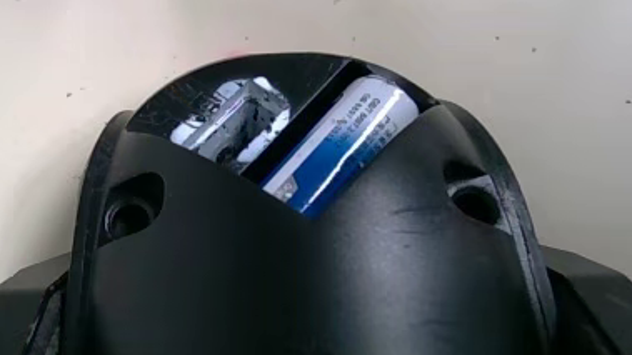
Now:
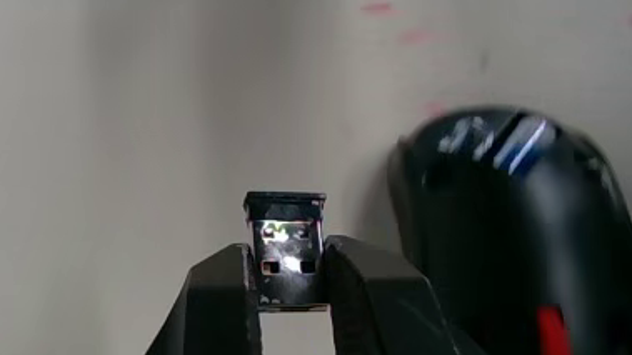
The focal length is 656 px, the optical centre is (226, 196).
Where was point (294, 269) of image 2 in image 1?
moved
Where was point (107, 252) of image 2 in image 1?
out of view
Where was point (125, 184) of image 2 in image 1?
out of view
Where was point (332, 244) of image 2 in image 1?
on the gripper
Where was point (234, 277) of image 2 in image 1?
on the gripper
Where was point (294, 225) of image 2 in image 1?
moved
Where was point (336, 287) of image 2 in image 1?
on the gripper
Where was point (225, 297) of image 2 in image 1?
on the gripper
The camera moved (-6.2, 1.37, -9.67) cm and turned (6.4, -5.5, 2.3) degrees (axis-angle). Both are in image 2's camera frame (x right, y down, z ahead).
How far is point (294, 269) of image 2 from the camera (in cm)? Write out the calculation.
Match in image 1: it moved, so can't triangulate
Depth ≈ 10.0 cm
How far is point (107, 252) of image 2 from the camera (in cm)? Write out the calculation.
Match in image 1: out of view, so can't triangulate
Depth ≈ 21.6 cm
